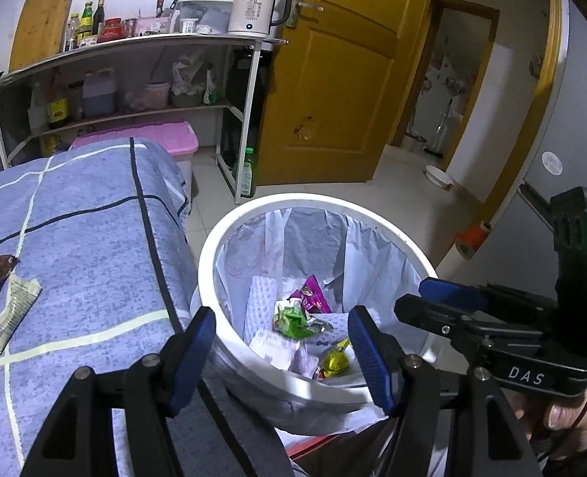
Operator: Which one is farther, camera-wise: the point at [99, 128] or the point at [254, 229]?
Robot: I think the point at [99, 128].
Operator: is the point at [444, 145] further away than 100 cm from cam
(Y/N)
Robot: Y.
Operator: Depth estimate for the point at [293, 360], please. (in cm)
Robot: 21.1 cm or so.
Operator: Depth order question: does the point at [86, 129] come after the point at [469, 194] going away from the camera? (Y/N)
Robot: N.
Operator: Depth reading at the point at [268, 48], in cm?
Robot: About 88.5 cm from the camera.
